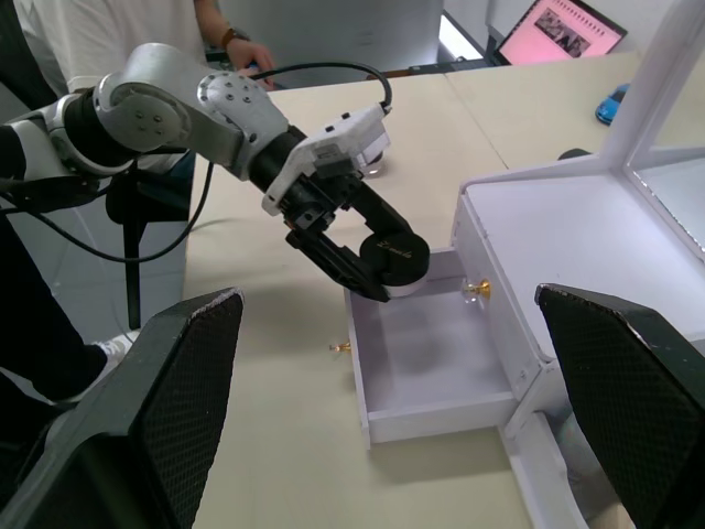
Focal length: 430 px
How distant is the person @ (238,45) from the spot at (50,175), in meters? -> about 0.780 meters
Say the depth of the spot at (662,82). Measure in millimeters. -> about 280 millimeters
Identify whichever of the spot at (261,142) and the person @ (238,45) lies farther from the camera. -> the person @ (238,45)
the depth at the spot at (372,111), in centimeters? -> about 28.8 centimeters
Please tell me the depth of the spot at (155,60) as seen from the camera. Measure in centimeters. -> about 29.4 centimeters
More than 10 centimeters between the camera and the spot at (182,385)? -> no
